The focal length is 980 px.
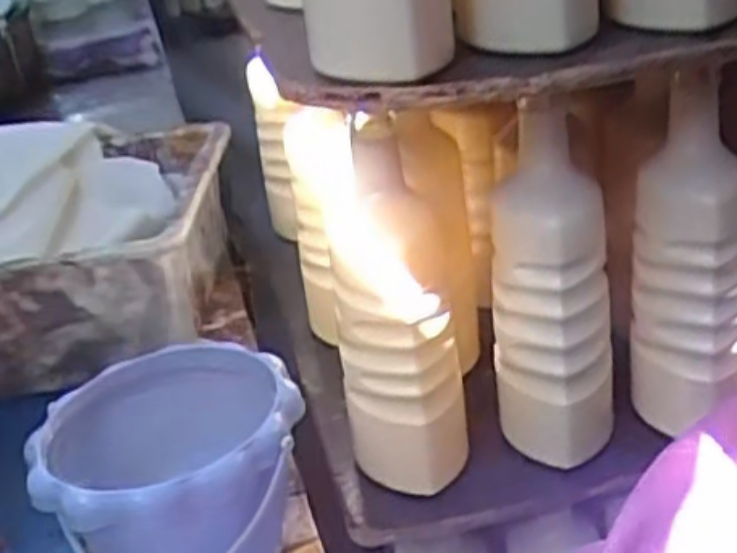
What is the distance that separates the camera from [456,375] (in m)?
0.605

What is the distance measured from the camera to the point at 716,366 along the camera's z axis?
589mm

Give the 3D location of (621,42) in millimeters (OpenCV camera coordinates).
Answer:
(125, -116, 480)

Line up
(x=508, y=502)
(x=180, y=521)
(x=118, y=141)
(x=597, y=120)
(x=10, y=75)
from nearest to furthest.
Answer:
(x=180, y=521), (x=508, y=502), (x=597, y=120), (x=118, y=141), (x=10, y=75)

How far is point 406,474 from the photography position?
0.614 metres

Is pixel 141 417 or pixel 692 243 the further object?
pixel 141 417

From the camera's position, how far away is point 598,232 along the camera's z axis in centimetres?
57.1

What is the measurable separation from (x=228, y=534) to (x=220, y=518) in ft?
0.051

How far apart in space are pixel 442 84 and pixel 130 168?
740 mm

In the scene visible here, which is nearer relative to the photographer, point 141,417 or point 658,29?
point 658,29

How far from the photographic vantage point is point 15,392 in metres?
0.864

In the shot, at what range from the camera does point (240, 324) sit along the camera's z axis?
0.939 metres

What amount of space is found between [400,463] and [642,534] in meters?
0.240

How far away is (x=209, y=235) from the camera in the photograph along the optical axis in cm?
104.7

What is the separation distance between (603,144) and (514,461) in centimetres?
23.8

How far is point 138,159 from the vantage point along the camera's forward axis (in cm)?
112.0

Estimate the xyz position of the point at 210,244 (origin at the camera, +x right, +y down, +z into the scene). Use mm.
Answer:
(-161, -32, 1010)

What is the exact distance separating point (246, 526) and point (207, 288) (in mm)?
490

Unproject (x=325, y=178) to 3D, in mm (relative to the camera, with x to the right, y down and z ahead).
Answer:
(-31, -71, 713)

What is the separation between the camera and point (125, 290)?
2.651 ft

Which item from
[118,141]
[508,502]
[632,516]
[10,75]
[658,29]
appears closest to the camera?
[632,516]

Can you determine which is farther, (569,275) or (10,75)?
(10,75)

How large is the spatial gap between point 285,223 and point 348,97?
574mm
